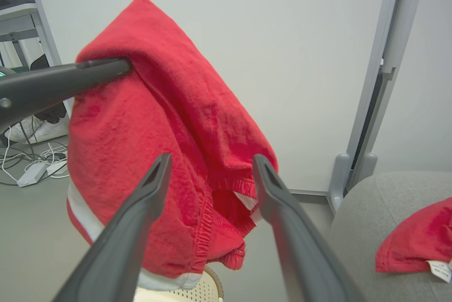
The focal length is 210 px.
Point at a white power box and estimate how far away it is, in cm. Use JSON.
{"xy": [34, 173], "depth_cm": 107.4}
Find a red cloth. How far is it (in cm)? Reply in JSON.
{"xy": [170, 110], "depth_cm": 14.0}
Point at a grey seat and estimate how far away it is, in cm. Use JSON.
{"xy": [393, 194], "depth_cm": 34.6}
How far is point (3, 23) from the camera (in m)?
0.780
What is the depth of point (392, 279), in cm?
25.6
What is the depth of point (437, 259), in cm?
22.3
